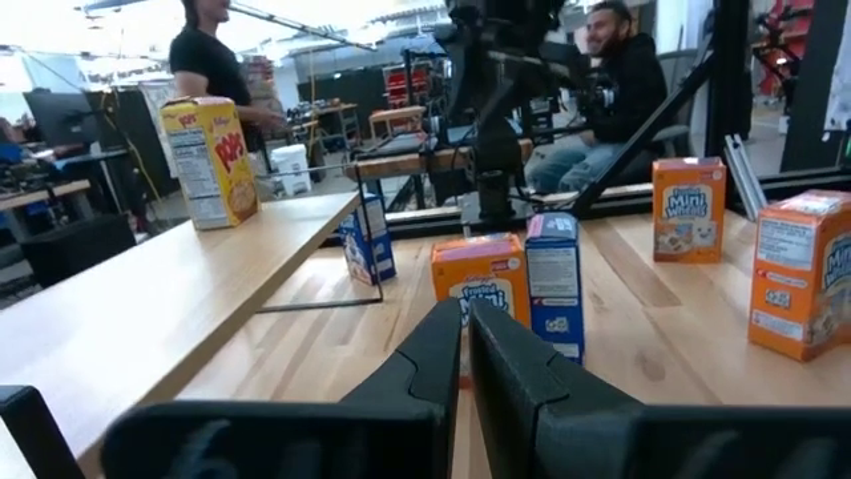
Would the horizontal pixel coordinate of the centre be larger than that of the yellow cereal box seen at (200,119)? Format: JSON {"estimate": "yes"}
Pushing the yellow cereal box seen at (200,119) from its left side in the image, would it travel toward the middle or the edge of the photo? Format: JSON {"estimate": "the middle"}
